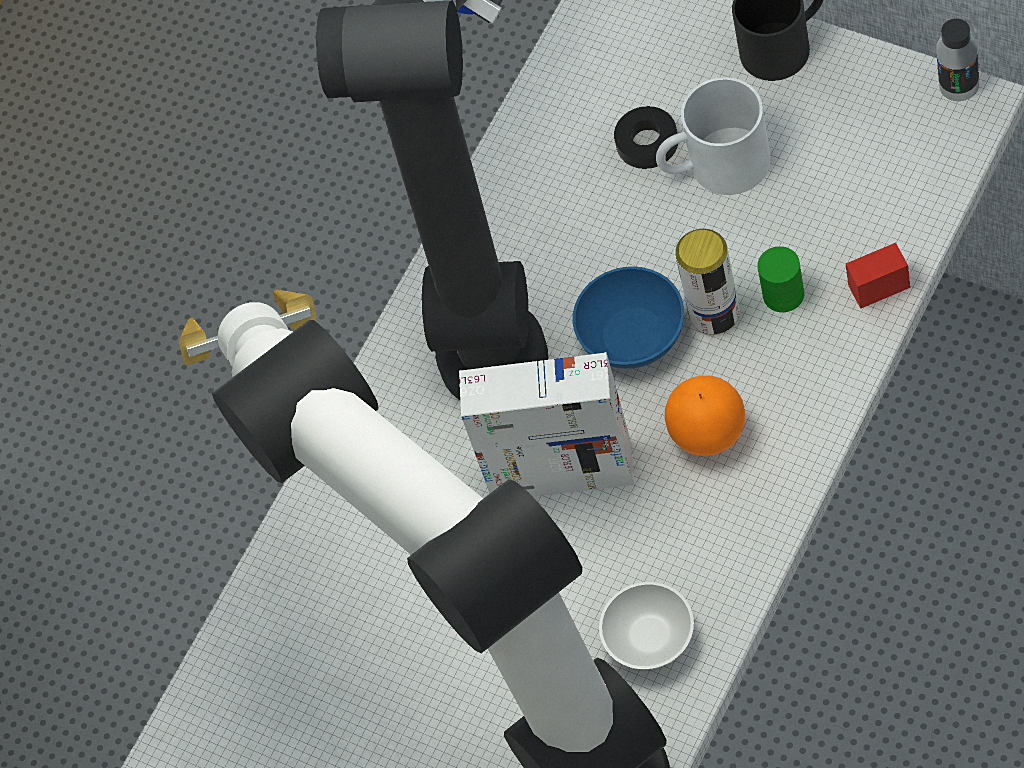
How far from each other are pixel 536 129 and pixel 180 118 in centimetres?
113.0

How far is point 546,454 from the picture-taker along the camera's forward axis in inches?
125.49

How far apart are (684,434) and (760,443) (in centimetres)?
9.3

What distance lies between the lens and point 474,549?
2734 millimetres

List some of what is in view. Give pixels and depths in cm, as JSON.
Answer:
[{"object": "bowl", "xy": [629, 316], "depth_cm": 334.7}]

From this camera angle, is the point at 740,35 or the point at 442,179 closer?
the point at 442,179

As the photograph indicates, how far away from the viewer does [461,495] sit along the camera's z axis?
2790mm

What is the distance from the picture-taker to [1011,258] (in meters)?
4.062

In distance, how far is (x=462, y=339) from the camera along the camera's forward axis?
3.224 metres

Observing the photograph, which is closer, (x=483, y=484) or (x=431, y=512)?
(x=431, y=512)

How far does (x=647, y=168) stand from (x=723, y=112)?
0.102 metres

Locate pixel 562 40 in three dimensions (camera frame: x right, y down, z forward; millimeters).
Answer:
(56, -381, 3534)

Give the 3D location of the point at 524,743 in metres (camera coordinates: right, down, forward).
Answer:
(0.012, 0.332, 2.945)

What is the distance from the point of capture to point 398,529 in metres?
2.803

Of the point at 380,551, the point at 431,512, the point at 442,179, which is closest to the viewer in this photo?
the point at 431,512

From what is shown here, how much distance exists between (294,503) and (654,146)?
54.9 centimetres

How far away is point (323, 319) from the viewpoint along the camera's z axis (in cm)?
429.7

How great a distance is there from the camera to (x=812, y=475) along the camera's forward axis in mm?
3228
